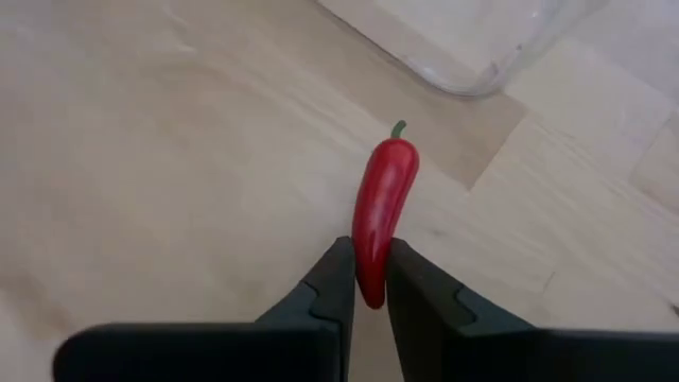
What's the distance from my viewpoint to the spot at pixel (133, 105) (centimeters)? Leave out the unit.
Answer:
15
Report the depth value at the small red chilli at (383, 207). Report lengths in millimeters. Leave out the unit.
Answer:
109
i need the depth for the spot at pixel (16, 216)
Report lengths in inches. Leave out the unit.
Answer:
6
